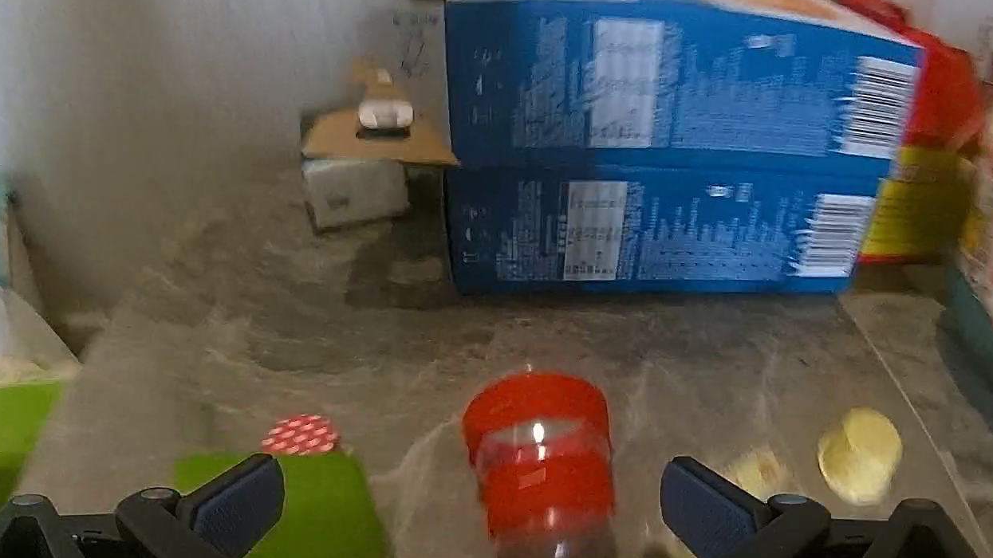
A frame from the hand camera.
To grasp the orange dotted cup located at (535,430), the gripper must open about 5.8 cm.
